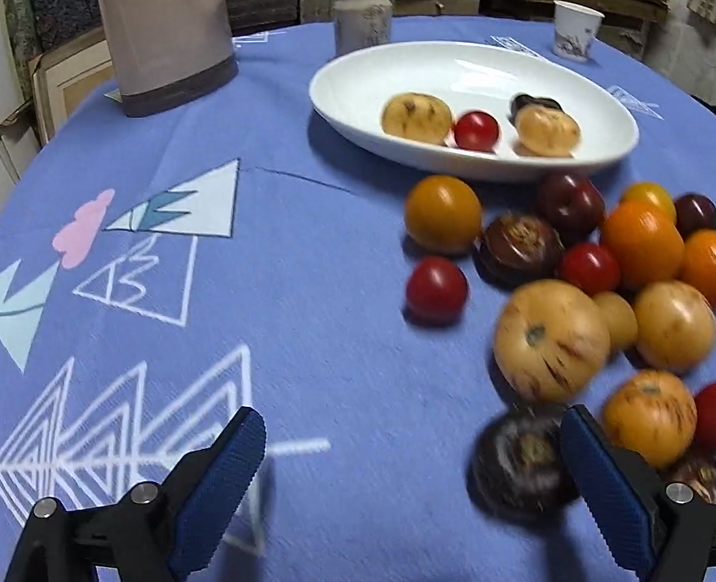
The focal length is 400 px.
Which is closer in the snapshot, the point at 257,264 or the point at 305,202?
the point at 257,264

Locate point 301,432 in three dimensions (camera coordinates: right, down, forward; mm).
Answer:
(-22, 53, 144)

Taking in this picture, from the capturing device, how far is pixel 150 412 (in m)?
0.15

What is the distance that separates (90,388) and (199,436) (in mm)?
72

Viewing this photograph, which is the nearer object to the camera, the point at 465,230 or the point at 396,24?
the point at 465,230

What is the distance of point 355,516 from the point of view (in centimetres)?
12.2

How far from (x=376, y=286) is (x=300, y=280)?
38 millimetres

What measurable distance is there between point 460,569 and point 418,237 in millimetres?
144

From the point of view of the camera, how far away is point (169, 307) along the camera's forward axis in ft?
0.62

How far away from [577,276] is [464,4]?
144.7cm

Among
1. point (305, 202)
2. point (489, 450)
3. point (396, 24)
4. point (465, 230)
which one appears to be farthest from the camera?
point (396, 24)

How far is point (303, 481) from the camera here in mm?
132

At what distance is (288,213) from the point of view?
23.1cm

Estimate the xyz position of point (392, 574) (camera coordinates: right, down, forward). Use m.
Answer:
(0.008, 0.093, 0.107)

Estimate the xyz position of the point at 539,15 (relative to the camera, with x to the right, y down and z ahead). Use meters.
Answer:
(0.626, -1.034, 1.101)

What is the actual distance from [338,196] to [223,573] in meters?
0.20

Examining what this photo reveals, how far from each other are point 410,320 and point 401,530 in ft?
0.29

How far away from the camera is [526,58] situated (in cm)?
33.2

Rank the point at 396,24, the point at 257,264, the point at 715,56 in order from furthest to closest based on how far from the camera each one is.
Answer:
1. the point at 715,56
2. the point at 396,24
3. the point at 257,264

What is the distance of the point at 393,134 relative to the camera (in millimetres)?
228

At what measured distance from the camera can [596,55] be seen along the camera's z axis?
18.49 inches

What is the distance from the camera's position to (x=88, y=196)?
0.913 feet
